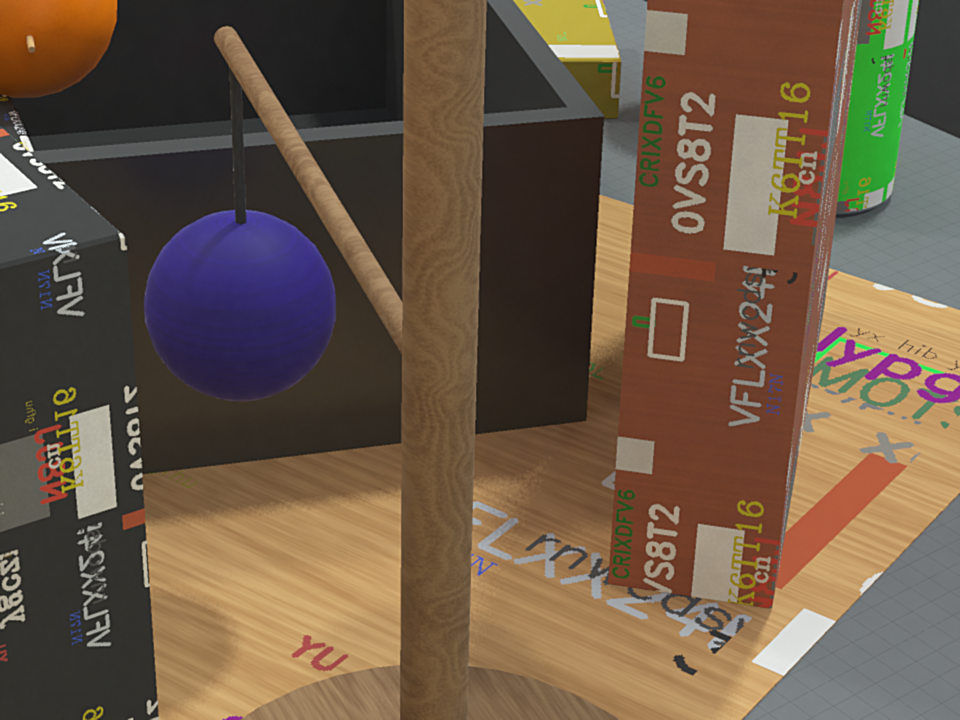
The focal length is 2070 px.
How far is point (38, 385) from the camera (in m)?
0.41
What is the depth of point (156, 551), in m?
0.68
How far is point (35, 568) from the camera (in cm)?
43.3
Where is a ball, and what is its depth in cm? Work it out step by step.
Pixel: (240, 306)
Edges: (144, 305), (335, 305)
Size in pixels = 335 - 144 = 191 px
Actual size ~ 5.5 cm
Depth = focal length * actual size / size in pixels = 2070 * 5.5 / 191 = 59.6 cm
